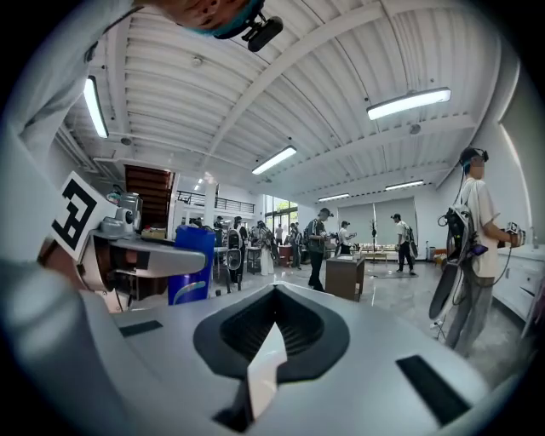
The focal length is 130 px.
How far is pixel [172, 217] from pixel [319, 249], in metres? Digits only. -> 3.44
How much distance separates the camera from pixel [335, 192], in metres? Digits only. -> 4.51
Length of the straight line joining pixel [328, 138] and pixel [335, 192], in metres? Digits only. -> 2.77
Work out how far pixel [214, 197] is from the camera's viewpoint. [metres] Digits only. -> 3.27
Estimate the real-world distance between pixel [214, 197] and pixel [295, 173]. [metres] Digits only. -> 2.31
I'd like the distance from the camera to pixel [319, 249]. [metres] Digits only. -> 2.36
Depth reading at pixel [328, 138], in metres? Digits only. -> 2.10
